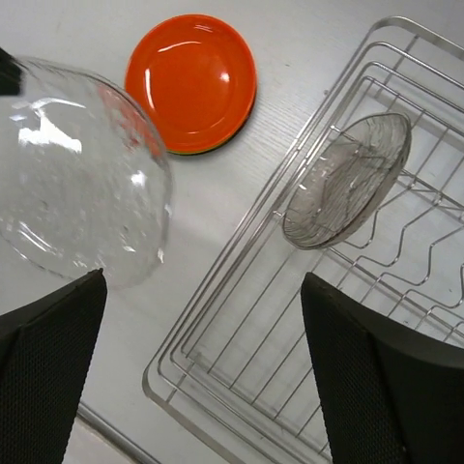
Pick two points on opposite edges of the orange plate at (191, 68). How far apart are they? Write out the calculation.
Physical size ≈ 15.0 cm
Edges: (157, 26), (233, 133)
Size in pixels = √((233 - 157)² + (133 - 26)²) = 131 px
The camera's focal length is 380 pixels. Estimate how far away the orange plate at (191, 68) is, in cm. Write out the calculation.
Distance = focal length × physical size / size in pixels = 380 × 15.0 / 131 = 43.5 cm
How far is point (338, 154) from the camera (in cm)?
37.7
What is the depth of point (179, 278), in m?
0.46
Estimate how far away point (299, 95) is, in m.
0.43
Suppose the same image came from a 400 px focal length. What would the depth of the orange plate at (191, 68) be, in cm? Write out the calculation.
Distance = focal length × physical size / size in pixels = 400 × 15.0 / 131 = 45.8 cm
